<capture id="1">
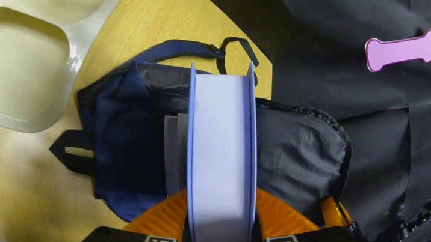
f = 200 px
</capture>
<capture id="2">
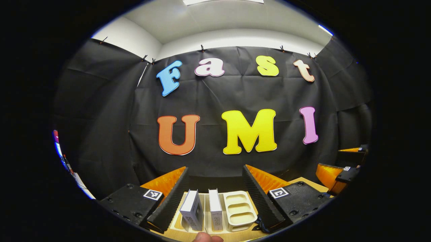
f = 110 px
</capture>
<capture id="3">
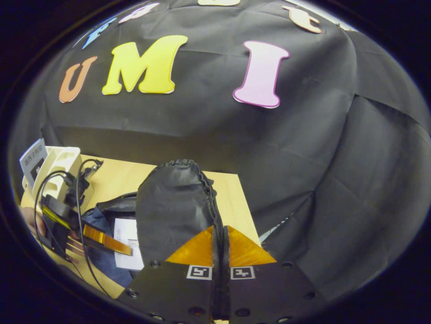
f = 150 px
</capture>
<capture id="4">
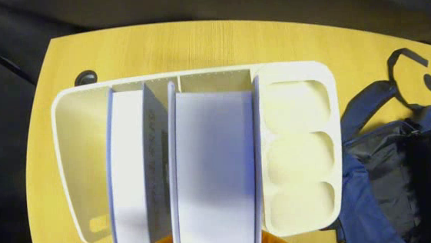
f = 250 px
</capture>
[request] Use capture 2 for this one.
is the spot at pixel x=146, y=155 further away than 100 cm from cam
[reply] No.
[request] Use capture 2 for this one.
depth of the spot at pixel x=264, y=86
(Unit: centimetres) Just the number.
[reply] 59
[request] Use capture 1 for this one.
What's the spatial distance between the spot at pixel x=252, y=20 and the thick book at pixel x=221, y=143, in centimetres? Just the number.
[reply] 49
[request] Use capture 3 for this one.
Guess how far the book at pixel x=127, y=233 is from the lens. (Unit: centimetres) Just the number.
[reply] 31
